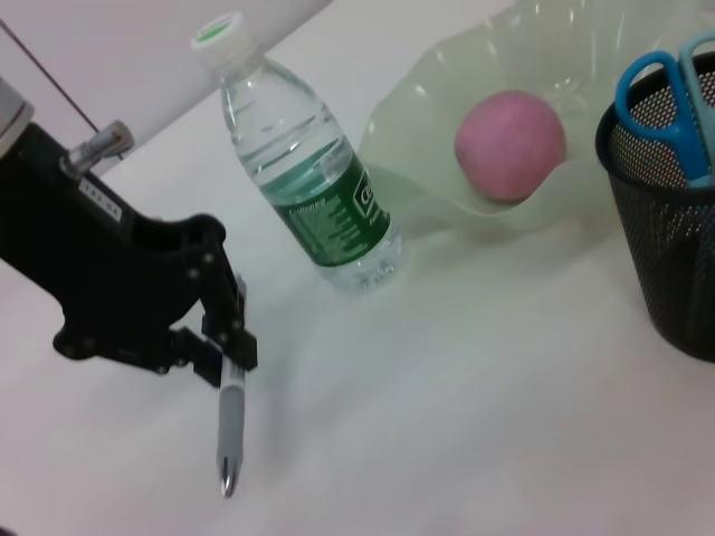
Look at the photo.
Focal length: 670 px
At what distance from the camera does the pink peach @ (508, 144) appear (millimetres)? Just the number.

388

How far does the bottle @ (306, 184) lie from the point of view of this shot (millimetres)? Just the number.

374

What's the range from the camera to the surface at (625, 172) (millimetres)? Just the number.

275

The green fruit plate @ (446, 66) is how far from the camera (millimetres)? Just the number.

485

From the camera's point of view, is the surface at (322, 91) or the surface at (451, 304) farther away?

surface at (322, 91)

